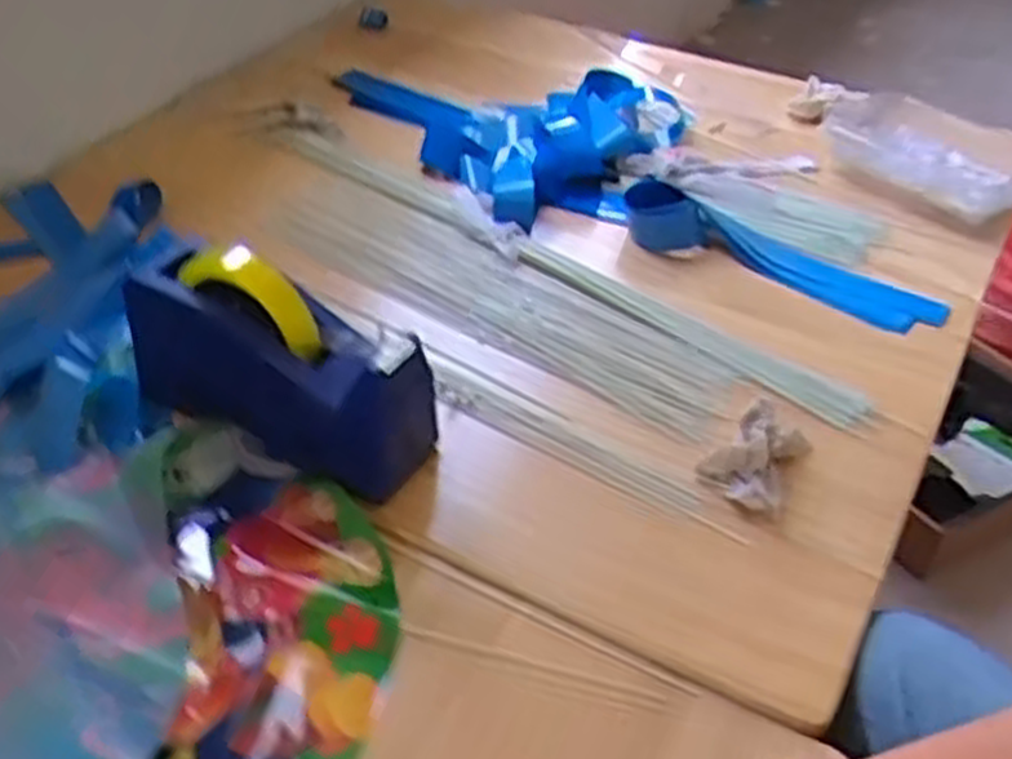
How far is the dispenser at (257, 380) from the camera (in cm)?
65.5
